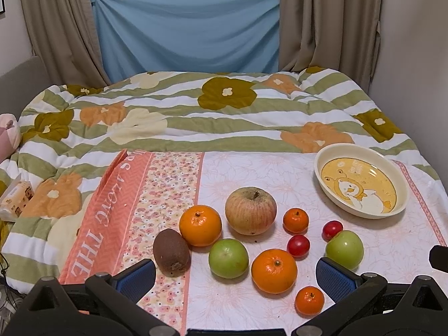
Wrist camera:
(1) Width of the brown kiwi at (170, 248) please. Use centimetres.
Solution: ~4.8 centimeters
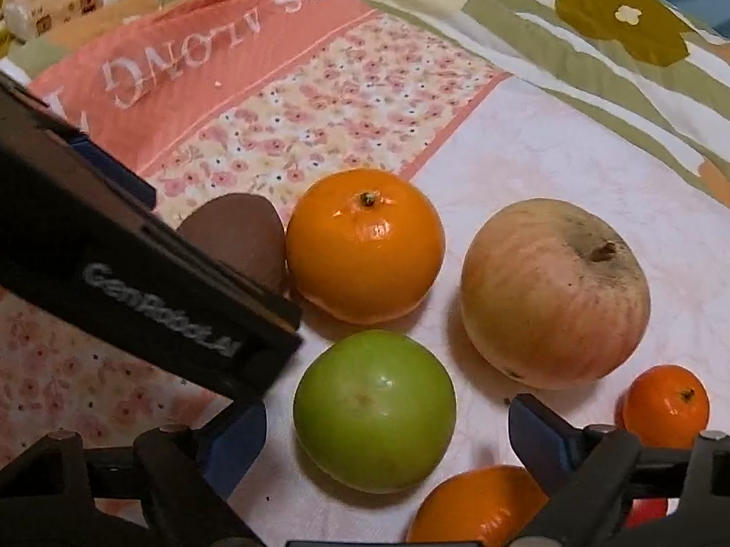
(2) Width of the green apple at (374, 405) please. Use centimetres.
Solution: ~4.9 centimeters
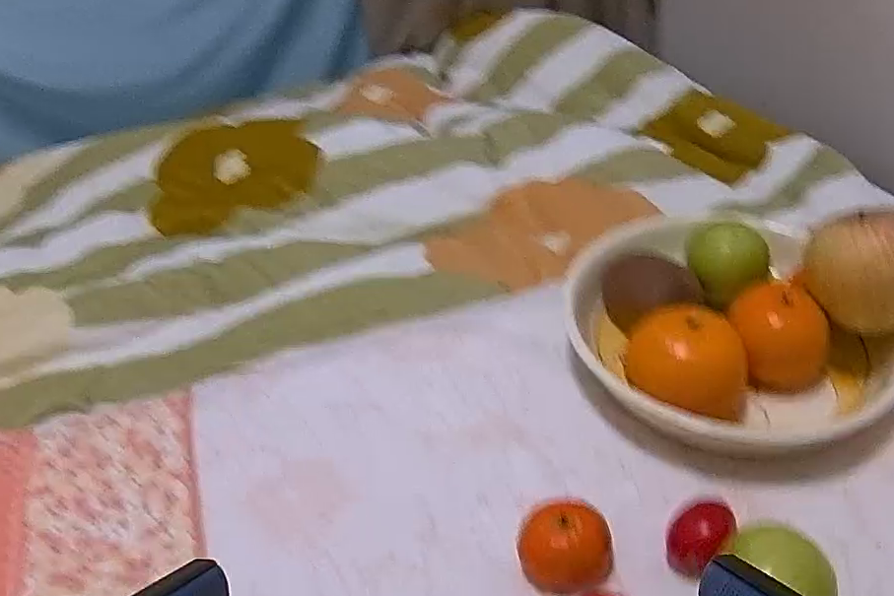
(3) Width of the small orange at (686, 352) please. Use centimetres.
Solution: ~5.9 centimeters
